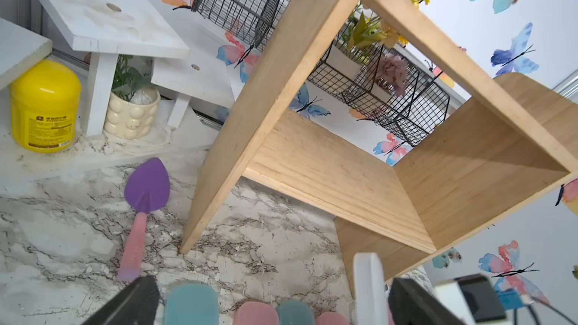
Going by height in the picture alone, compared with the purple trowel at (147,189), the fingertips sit lower.
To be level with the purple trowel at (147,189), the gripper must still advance 30.0 centimetres.
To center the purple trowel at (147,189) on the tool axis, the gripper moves 22.1 centimetres left and 17.1 centimetres down.
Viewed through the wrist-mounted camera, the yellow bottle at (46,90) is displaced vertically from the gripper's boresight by 0.6 centimetres up.
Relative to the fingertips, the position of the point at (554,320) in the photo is lower.
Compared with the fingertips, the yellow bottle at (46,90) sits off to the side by 29.2 centimetres left.
